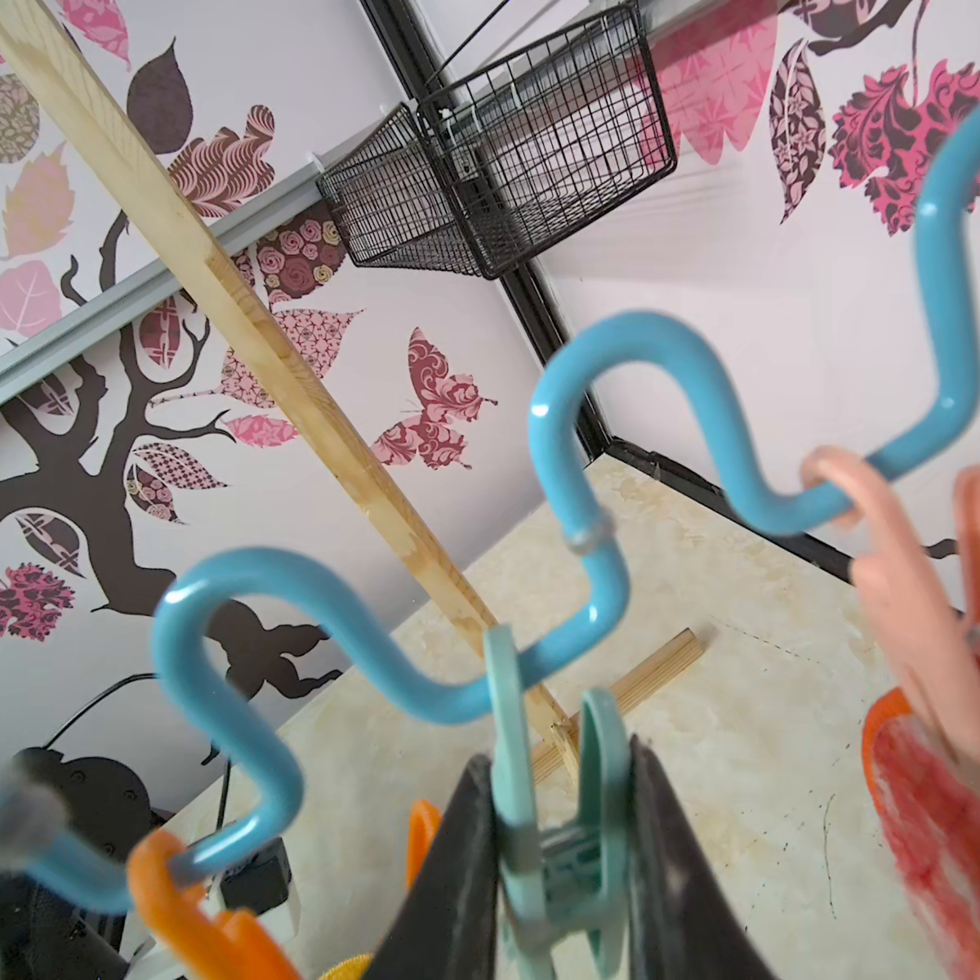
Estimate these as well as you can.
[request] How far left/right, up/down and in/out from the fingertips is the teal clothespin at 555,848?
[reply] left: 0 centimeters, then down: 0 centimeters, then back: 1 centimeter
